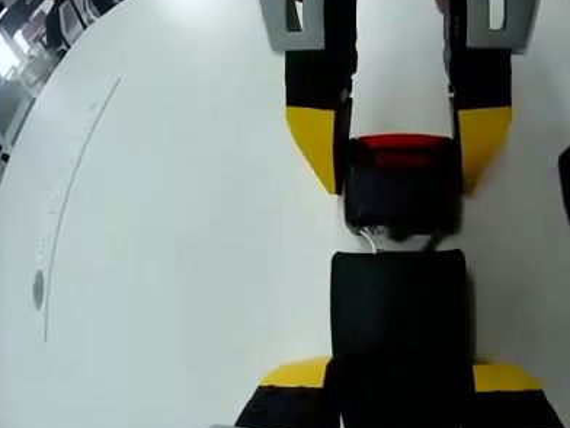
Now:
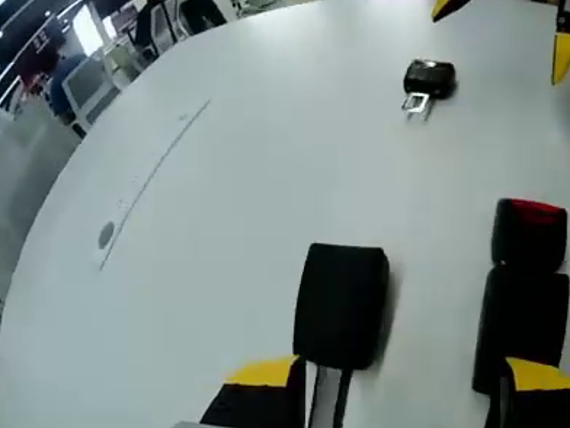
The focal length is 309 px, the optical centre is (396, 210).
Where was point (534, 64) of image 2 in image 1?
out of view
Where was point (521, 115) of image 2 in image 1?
[534, 37]
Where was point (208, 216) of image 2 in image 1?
[142, 240]
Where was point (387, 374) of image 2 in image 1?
hidden
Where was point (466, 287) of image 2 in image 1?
[550, 277]
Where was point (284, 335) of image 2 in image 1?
hidden
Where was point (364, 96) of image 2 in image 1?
hidden
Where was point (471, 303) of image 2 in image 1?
[561, 297]
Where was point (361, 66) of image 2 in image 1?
out of view
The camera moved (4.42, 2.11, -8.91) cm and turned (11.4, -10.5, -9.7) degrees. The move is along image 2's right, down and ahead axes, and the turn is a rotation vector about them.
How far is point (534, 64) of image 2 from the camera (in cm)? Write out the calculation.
Same point in image 1: out of view, so can't triangulate
Depth by eye ≈ 36.4 cm
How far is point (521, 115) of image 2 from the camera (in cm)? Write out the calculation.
Same point in image 1: (534, 37)
Lens distortion: too large to triangulate
Depth by eye ≈ 30.0 cm
